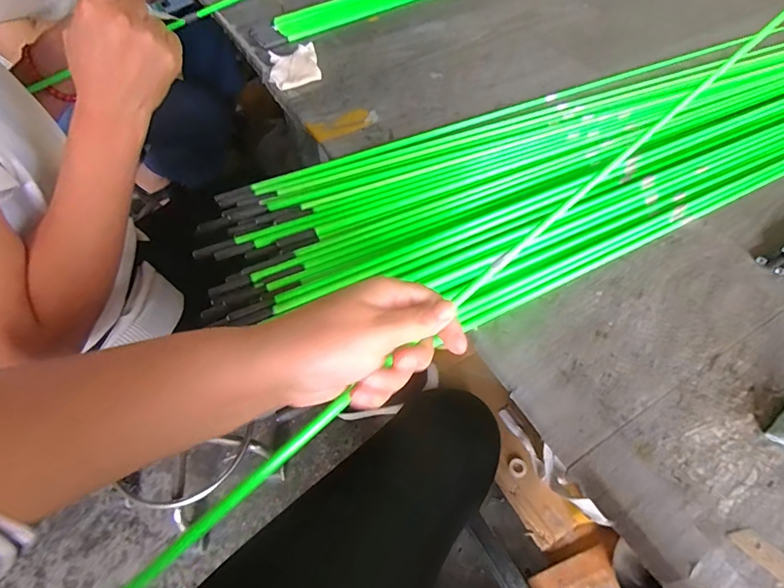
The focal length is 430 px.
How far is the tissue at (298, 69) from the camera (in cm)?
62.3
